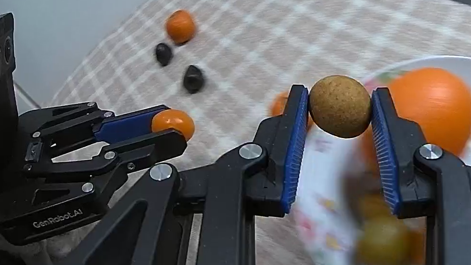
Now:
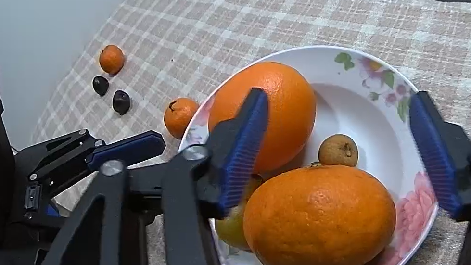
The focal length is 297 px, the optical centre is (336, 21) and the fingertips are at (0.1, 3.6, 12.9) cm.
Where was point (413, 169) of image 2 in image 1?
out of view
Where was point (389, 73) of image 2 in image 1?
out of view
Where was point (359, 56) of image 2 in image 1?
out of view
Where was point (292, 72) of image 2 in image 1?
[459, 83]
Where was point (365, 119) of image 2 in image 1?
out of view
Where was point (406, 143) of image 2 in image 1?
out of view
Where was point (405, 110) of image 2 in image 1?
out of view
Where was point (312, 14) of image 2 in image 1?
[436, 21]
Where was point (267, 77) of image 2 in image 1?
[437, 84]
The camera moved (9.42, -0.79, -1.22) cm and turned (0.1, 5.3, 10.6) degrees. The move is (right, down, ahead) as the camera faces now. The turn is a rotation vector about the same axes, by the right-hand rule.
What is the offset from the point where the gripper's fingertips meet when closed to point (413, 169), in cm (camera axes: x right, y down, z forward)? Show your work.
Match in image 1: out of view, so can't triangulate
Estimated depth ≈ 15.0 cm
Right of the camera ≈ 4.4 cm
Down from the camera ≈ 8.5 cm
Offset = (right, down, depth) - fingertips = (4.4, 8.5, 15.0) - (0.1, 3.6, 12.9) = (4.3, 4.9, 2.1) cm
Between the fingers? no
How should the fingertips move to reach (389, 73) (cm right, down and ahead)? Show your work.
Match in image 1: out of view, so can't triangulate
Estimated depth ≈ 19.0 cm
Right of the camera = (x - centre x) × depth / focal length = (389 - 336) × 19.0 / 297 = 3.4 cm
Down from the camera = (y - centre y) × depth / focal length = (73 - 21) × 19.0 / 297 = 3.3 cm
Offset = (right, down, depth) - fingertips = (3.4, 3.3, 19.0) - (0.1, 3.6, 12.9) = (3.3, -0.3, 6.1) cm
Between the fingers? no
